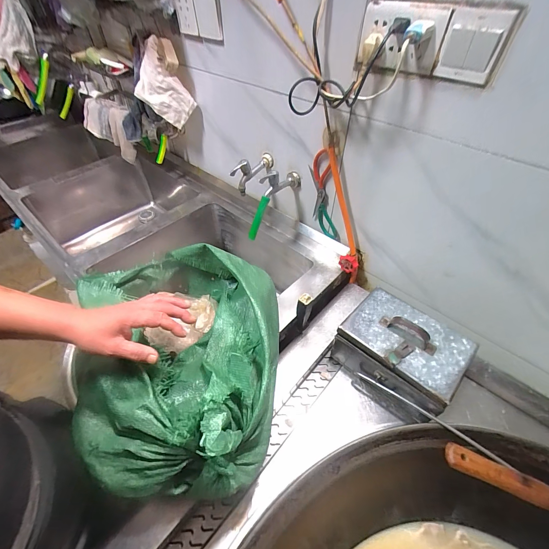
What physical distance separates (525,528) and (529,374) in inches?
11.97

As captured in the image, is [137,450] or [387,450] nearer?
[137,450]

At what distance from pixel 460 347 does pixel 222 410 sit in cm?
51.0

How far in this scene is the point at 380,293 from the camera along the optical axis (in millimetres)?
699

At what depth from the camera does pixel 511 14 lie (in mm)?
385

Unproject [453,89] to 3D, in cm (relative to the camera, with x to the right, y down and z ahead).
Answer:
(29.7, -30.6, 47.0)

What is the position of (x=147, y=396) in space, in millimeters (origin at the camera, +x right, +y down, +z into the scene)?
(-197, 189, 438)

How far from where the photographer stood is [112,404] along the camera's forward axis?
1.434ft

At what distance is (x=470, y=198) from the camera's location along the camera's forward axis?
1.813 feet

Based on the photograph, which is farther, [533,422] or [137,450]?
[533,422]

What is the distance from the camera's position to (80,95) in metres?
1.30

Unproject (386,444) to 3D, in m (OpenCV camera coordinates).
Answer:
(0.216, 0.329, 0.548)

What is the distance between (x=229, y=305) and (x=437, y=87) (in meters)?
0.54

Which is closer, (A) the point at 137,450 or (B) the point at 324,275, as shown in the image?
(A) the point at 137,450

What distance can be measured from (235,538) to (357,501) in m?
0.23

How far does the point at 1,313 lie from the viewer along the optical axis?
14.14 inches

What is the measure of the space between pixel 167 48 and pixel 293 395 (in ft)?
3.55

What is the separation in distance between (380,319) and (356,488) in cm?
33.6

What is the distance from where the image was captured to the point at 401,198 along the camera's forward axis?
0.66m

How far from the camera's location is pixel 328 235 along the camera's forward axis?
0.86m

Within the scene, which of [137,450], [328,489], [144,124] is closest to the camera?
[137,450]

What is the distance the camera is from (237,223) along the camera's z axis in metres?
1.07

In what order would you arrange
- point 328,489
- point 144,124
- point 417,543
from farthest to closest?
point 144,124, point 417,543, point 328,489
